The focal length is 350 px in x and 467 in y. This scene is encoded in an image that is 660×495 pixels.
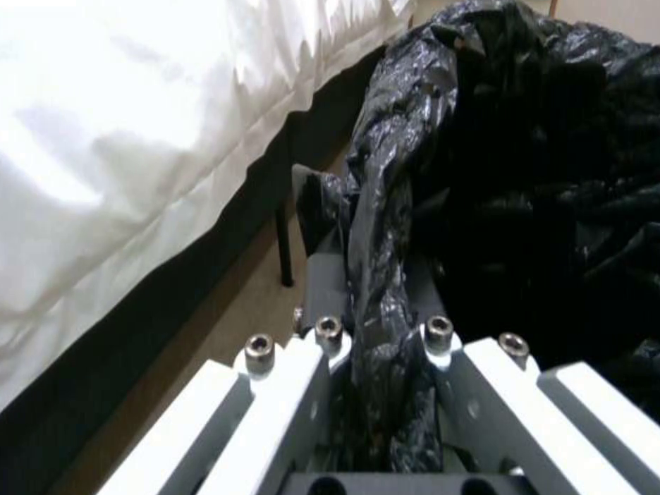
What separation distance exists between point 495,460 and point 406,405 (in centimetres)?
2.2

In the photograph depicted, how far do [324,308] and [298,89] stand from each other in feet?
1.526

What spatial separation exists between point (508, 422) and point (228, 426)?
0.064 m

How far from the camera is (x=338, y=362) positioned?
0.314 ft

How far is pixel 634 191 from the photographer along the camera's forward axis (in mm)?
164

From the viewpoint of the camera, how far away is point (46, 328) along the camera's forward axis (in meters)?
0.250

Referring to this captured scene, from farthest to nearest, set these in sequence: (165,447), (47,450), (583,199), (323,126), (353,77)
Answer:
(353,77), (323,126), (47,450), (583,199), (165,447)

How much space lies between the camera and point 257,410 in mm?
76

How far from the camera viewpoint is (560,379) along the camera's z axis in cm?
8.0

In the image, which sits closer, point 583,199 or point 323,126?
point 583,199

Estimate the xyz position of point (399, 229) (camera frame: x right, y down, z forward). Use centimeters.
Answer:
(2.1, -0.4, 10.3)

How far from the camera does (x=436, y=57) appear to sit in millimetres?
120

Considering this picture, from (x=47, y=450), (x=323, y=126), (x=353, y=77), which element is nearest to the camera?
(x=47, y=450)

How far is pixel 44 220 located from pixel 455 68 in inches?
10.11

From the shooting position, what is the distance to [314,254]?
12.8 centimetres

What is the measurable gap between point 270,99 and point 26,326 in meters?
0.312

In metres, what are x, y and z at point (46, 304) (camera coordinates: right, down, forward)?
(-0.203, 0.030, 0.244)

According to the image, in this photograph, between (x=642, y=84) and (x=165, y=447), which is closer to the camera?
(x=165, y=447)

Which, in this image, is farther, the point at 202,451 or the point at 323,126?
the point at 323,126

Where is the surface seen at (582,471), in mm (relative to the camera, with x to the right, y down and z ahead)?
(45, 30, 61)

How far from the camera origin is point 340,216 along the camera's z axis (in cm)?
12.6

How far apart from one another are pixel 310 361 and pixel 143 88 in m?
0.265

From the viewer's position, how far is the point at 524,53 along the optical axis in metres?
0.142
